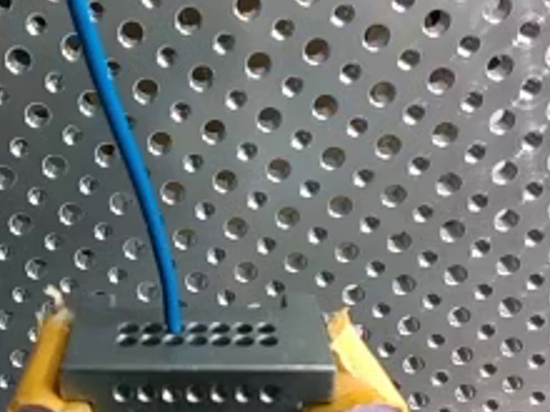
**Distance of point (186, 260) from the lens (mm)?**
It's 294 millimetres away.

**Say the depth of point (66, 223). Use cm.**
It's roughly 28.0 centimetres from the lens.

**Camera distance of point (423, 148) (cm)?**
Approximately 28.4 centimetres.

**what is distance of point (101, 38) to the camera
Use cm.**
Roughly 25.2 centimetres.

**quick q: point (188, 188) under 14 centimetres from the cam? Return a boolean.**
false

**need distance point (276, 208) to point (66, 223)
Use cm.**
8.0 centimetres or so.

